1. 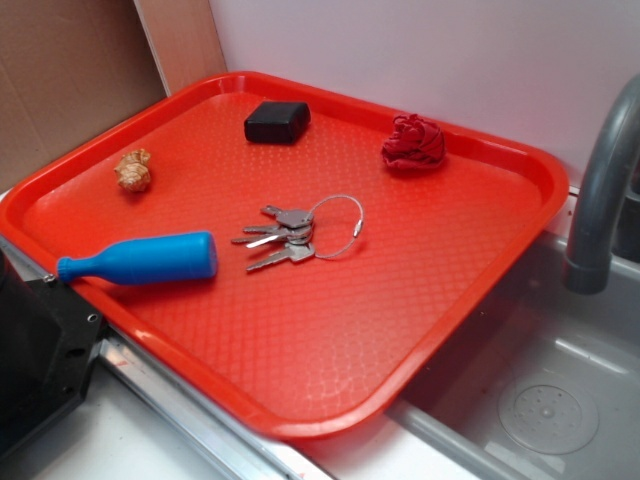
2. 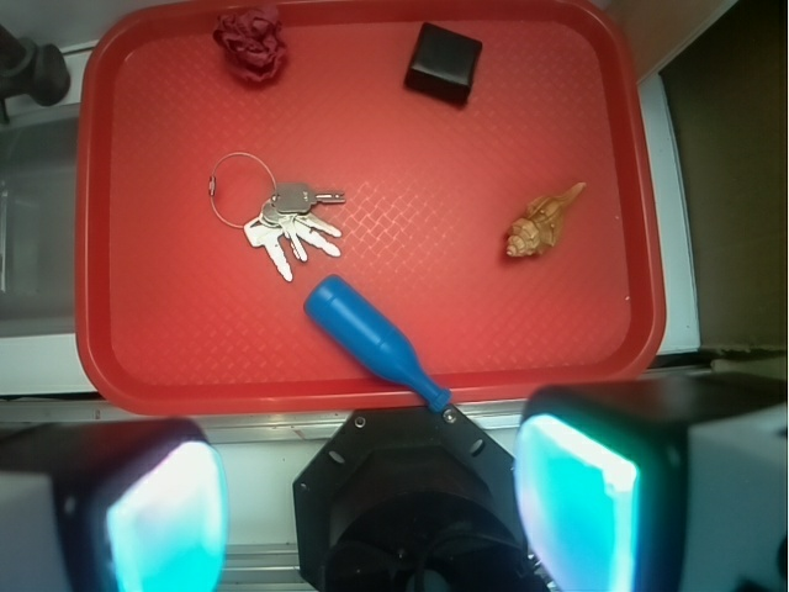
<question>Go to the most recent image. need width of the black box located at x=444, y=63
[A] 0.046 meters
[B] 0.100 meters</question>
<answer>A</answer>
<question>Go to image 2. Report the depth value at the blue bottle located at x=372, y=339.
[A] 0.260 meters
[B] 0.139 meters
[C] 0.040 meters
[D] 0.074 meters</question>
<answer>A</answer>
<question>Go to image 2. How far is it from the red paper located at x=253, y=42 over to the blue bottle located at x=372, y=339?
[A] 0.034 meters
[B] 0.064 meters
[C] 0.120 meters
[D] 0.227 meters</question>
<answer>D</answer>
